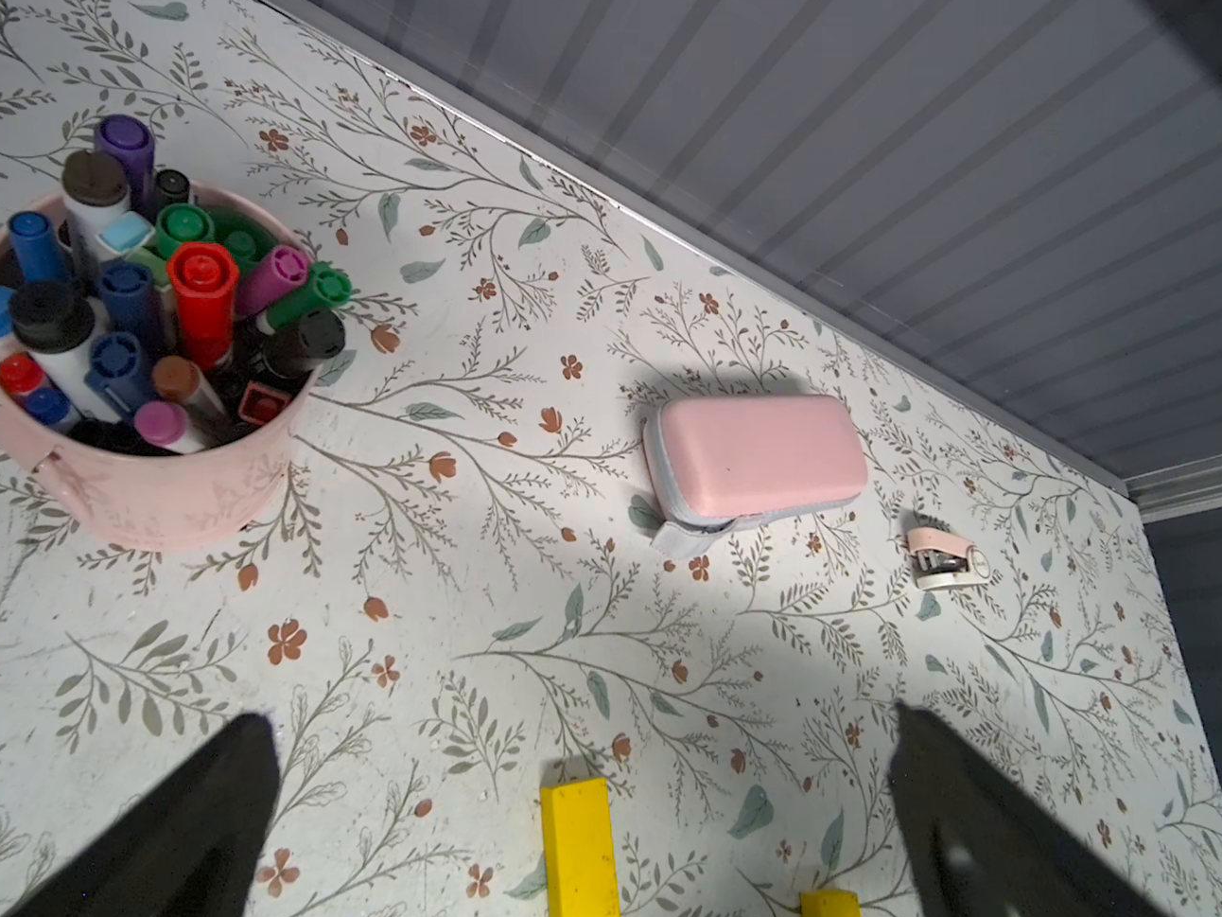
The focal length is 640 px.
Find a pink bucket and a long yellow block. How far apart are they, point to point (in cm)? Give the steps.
Pink bucket: at (148, 502), depth ≈ 20.4 cm
Long yellow block: at (576, 805), depth ≈ 28.8 cm
Difference across the image ≈ 19.9 cm
Depth difference = 28.8 - 20.4 = 8.4 cm
Total distance = √(difference across the image² + depth difference²) = √(19.9² + 8.4²) = 21.6 cm
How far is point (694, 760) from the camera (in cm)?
34.0
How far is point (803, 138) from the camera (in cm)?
46.3
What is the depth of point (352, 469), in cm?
31.1
